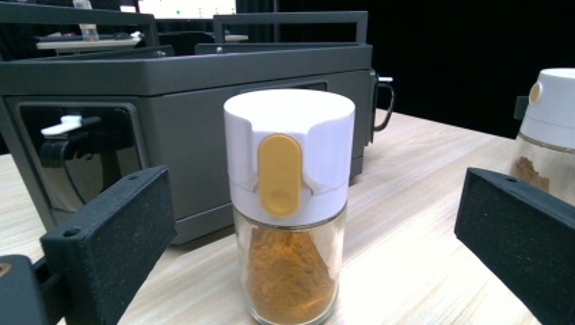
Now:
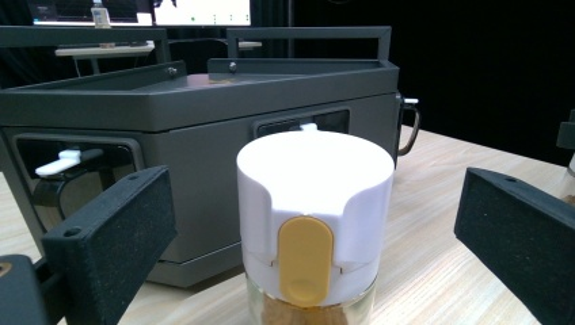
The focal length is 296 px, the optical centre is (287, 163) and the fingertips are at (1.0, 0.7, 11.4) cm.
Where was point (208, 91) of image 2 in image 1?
[199, 60]
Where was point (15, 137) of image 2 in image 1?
[18, 105]
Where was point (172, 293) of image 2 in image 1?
[168, 251]
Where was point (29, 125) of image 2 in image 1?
[30, 93]
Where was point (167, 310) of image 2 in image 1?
[164, 265]
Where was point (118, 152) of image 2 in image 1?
[116, 116]
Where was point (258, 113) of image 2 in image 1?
[244, 82]
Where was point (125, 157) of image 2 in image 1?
[123, 121]
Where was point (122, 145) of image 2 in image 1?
[120, 108]
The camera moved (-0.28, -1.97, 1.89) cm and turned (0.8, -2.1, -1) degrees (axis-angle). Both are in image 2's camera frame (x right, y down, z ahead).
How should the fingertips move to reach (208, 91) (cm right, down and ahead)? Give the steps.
In image 1: (199, 60)
Lens distortion: small
With the camera's turn undone = (199, 60) rotated by (-0.8, 2.1, 1) degrees = (213, 64)
Parallax in y = 64 - 91 = -27 px
Pixels from centre = 64 - 163 = -99 px
Depth = (focal length × move down - pixels from centre × move ahead) / parallax = (296 × (-1.97) - (-99) × 1.89) / (-27) = (-583.12 - (-187.11)) / (-27) = -396.01 / (-27) = 14.7 cm
Right of the camera = (x - centre x) × depth / focal length = (208 - 287) × 14.7 / 296 = -3.9 cm
Down from the camera = (y - centre y) × depth / focal length = (91 - 163) × 14.7 / 296 = -3.6 cm
From the fingertips = (right, down, depth) - fingertips = (-3.9, -3.6, 14.7) - (1.0, 0.7, 11.4) = (-4.9, -4.3, 3.3) cm
Would the fingertips close on that exact spot? no
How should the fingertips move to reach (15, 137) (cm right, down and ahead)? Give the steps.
In image 1: (18, 105)
Lens distortion: small
With the camera's turn undone = (18, 105) rotated by (-0.8, 2.1, 1) degrees = (39, 107)
Parallax in y = 107 - 137 = -30 px
Pixels from centre = 107 - 163 = -56 px
Depth = (focal length × move down - pixels from centre × move ahead) / parallax = (296 × (-1.97) - (-56) × 1.89) / (-30) = (-583.12 - (-105.84)) / (-30) = -477.28 / (-30) = 15.9 cm
Right of the camera ≈ -14.8 cm
Down from the camera ≈ -1.4 cm
From the fingertips = (right, down, depth) - fingertips = (-14.8, -1.4, 15.9) - (1.0, 0.7, 11.4) = (-15.8, -2.1, 4.5) cm
Would the fingertips close on that exact spot? no
